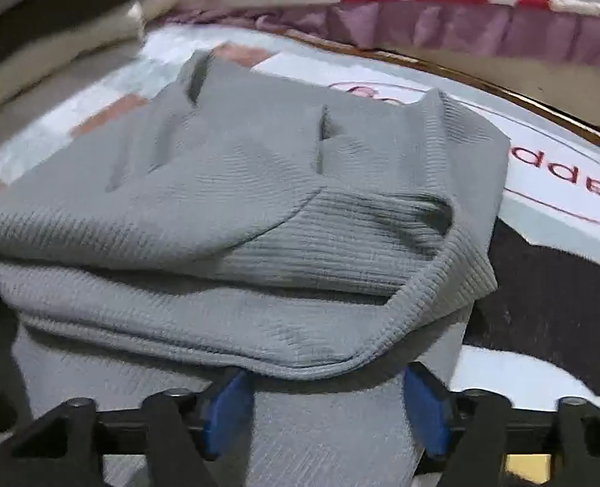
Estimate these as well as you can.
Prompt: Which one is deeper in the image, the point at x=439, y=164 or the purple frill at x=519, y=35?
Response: Comparing how far the purple frill at x=519, y=35 and the point at x=439, y=164 are from the camera, the farther is the purple frill at x=519, y=35.

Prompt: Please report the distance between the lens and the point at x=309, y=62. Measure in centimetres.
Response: Measured from the camera, the point at x=309, y=62 is 38.2 cm away.

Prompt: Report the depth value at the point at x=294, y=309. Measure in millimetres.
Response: The depth of the point at x=294, y=309 is 158 mm.

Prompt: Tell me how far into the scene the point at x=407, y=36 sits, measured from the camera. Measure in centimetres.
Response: Measured from the camera, the point at x=407, y=36 is 37.3 cm away.

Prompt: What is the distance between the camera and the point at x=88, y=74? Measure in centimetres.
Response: The point at x=88, y=74 has a depth from the camera of 39.5 cm.

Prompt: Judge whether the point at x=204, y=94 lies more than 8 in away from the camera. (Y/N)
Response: Y.

